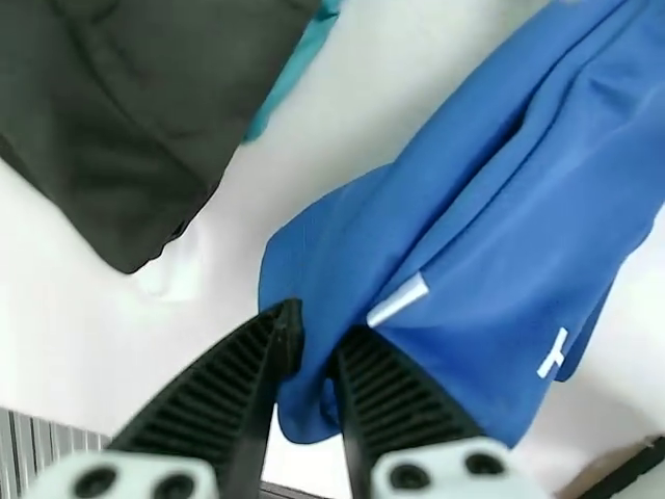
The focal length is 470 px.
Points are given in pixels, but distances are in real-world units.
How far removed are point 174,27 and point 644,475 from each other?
0.918 feet

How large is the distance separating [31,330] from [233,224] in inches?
5.97

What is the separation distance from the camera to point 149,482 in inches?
2.74

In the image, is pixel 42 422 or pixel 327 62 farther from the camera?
pixel 42 422

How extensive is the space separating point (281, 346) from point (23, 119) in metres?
0.119

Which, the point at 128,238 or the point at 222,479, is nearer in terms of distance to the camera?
the point at 222,479

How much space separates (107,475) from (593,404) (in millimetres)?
218

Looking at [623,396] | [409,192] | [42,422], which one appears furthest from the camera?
[42,422]

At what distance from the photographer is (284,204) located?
230mm

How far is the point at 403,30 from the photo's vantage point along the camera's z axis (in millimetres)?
200

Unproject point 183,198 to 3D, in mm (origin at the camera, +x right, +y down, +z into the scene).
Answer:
(-59, -20, 187)

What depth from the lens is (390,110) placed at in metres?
0.209

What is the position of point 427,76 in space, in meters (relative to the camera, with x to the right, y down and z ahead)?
(0.041, -0.074, 0.202)

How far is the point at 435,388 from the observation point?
0.095 metres

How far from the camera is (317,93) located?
0.701 ft

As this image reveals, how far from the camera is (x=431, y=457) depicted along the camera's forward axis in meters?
0.075

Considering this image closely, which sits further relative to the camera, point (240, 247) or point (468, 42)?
point (240, 247)

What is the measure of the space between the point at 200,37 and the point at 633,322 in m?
0.217

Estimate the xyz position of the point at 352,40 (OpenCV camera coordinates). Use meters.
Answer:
(0.009, -0.091, 0.205)

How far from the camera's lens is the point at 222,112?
0.620 ft

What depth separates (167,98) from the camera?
0.177 metres

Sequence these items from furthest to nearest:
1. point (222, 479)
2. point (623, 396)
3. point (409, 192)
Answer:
point (623, 396) → point (409, 192) → point (222, 479)
